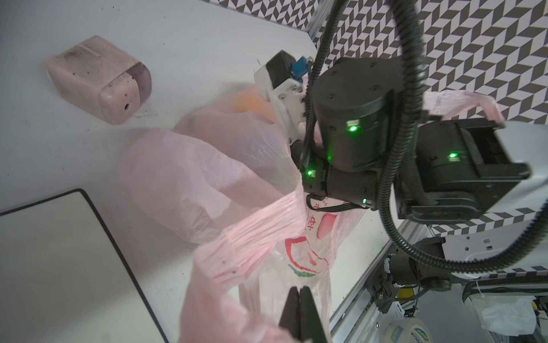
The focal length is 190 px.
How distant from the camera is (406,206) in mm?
161

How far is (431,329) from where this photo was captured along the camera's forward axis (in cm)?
46.7

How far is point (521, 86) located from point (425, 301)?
0.540 metres

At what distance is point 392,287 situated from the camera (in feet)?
1.407

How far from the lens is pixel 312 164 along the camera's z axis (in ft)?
0.623

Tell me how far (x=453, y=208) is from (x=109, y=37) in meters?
0.503

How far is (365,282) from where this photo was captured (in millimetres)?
410

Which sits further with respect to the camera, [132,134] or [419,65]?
[132,134]

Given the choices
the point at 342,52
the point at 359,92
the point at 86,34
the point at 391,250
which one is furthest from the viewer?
the point at 342,52

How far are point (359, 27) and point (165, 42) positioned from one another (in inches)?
23.30

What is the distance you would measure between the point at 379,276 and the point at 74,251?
1.599 ft

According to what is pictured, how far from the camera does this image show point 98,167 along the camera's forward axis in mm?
237

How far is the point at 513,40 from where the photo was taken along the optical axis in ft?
1.431

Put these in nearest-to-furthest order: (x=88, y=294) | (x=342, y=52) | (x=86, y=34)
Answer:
(x=88, y=294)
(x=86, y=34)
(x=342, y=52)

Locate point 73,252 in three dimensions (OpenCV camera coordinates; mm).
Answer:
(-229, 62, 197)

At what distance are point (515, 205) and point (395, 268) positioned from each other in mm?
333

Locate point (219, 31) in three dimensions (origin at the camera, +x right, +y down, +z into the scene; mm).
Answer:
(-177, -345, 452)

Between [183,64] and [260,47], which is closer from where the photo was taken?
[183,64]

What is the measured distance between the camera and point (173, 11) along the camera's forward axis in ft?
1.305

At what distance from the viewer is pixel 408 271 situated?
0.409 meters

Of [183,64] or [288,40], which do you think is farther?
[288,40]

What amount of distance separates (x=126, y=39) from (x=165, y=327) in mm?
411

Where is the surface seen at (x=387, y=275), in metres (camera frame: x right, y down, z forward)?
(0.209, 0.186, 0.437)
